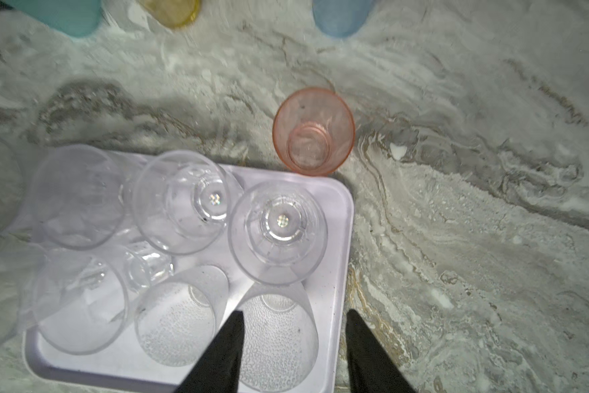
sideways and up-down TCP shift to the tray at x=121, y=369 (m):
0.216 left, 0.213 down
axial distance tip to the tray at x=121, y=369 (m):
0.095
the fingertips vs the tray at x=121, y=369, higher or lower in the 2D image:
higher
